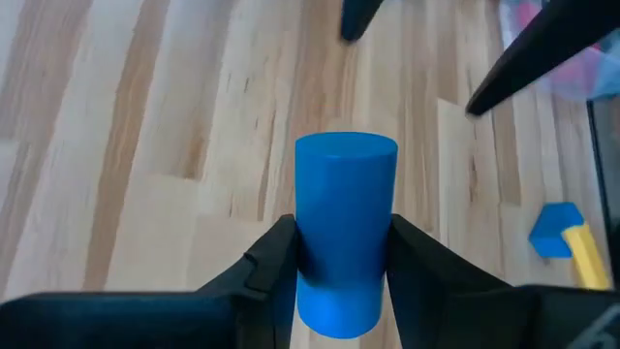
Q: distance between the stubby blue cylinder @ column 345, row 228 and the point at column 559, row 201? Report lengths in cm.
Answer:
43.6 centimeters
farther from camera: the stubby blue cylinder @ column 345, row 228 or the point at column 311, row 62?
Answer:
the point at column 311, row 62
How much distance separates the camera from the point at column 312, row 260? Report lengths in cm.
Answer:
9.3 centimeters
